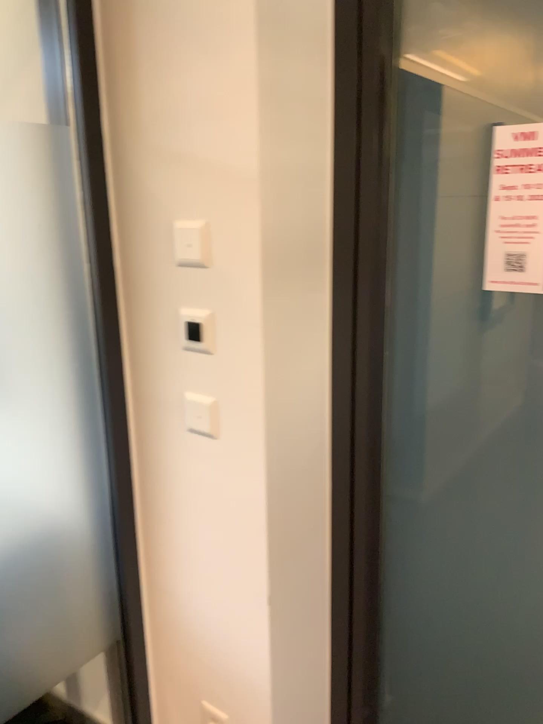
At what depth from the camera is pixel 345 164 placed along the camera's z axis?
4.07ft

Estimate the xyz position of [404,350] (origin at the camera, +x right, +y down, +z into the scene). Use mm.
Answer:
(648, -16, 2930)

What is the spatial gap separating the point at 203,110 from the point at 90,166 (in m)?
0.31

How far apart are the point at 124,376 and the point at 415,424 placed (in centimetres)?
210

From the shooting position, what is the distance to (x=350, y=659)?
4.91 ft

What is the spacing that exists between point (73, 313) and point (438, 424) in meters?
2.40

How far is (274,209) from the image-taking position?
116cm

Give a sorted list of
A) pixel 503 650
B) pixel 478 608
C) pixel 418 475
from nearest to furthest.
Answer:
pixel 503 650 < pixel 478 608 < pixel 418 475

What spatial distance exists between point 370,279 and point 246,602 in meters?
0.76

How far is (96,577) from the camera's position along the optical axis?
147 cm

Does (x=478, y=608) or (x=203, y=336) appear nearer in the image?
(x=203, y=336)

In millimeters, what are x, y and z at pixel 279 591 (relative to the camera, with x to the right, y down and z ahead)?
(21, 522, 1335)

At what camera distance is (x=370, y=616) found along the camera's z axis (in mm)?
1491

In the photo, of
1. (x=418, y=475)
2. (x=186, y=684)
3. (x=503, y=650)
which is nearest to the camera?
(x=186, y=684)

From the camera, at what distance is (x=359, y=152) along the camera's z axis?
48.8 inches

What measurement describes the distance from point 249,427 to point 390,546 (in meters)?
1.93

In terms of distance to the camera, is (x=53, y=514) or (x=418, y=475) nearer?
(x=53, y=514)

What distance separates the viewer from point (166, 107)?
1.19m

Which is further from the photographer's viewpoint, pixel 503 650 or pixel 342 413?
pixel 503 650

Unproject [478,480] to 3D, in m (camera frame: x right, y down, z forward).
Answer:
(1.21, 0.74, 3.53)

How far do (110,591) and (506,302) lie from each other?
10.2 feet

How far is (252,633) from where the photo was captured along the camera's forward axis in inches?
53.7

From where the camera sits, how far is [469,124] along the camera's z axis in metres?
3.01
